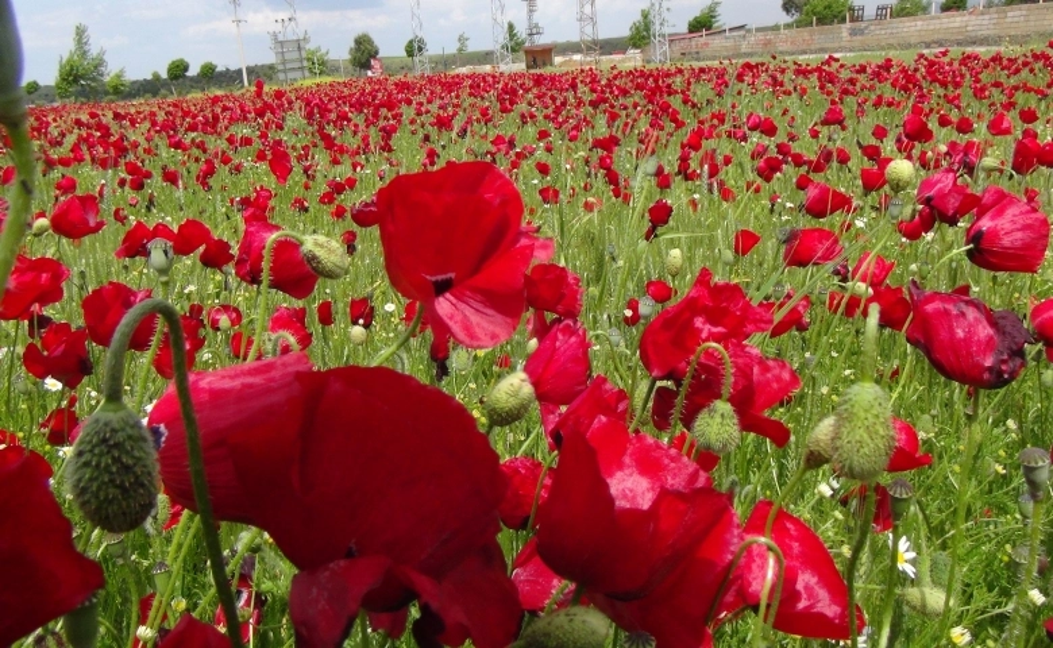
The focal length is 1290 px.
Prompt: Farther one, the red poppy flower at (458, 249) or the poppy stem at (265, 289)? Answer in JSON.
Response: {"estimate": "poppy stem"}

Prompt: How much distance separates the camera from the green stem at (400, 339) (centimetres)? Answer in JSON.
Response: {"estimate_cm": 54.8}

Prompt: For my depth test, please say which of the spot at pixel (459, 510) and the spot at pixel (675, 343) is the farther object. Answer in JSON.
Response: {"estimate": "spot at pixel (675, 343)"}

Prompt: How much distance separates the camera from the spot at pixel (505, 205) (centimetres)? Answer in JSON.
Response: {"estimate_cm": 48.4}

Prompt: Determine whether the spot at pixel (389, 454) is positioned at a distance of less than 20 cm from the camera. Answer in JSON.
Response: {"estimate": false}

